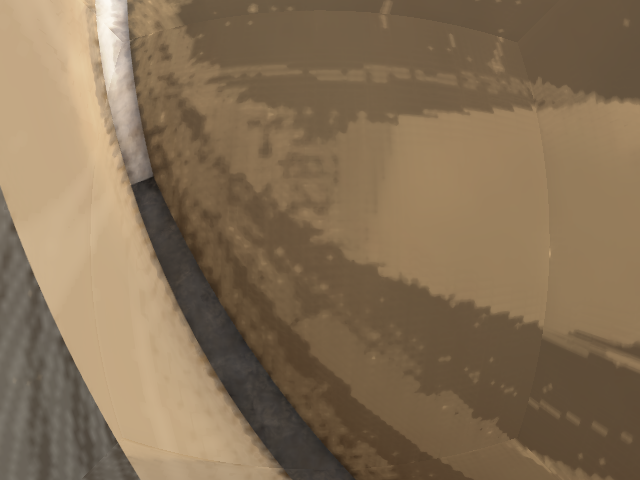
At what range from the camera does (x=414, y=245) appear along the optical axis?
0.15m

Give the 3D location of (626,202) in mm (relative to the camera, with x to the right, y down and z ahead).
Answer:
(101, -12, 58)

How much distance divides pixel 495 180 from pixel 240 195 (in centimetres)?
27.9

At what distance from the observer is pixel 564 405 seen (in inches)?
3.76

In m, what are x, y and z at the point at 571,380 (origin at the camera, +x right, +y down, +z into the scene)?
(0.120, 0.067, 0.091)

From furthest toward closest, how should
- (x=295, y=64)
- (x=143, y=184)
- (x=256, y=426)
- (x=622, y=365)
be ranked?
(x=143, y=184), (x=256, y=426), (x=295, y=64), (x=622, y=365)

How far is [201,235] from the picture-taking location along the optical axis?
0.64 m

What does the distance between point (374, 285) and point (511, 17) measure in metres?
0.17

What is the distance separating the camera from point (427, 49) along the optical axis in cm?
9.6

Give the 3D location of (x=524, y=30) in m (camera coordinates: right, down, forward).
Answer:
(0.069, -0.070, 0.063)

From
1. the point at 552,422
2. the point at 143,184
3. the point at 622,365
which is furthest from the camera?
the point at 143,184

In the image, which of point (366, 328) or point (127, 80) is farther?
point (127, 80)

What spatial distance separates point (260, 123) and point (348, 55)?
0.12 meters

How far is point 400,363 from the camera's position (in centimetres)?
20.2

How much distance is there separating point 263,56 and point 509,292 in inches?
8.49

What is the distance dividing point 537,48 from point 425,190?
81 millimetres

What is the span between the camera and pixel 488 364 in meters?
0.13

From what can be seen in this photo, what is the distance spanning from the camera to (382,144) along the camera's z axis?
0.14 m

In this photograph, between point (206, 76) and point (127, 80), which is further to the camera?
point (127, 80)

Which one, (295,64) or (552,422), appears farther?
(295,64)

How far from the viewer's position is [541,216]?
0.09m

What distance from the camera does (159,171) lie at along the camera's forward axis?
0.94 metres

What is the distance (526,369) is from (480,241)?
7.4 centimetres
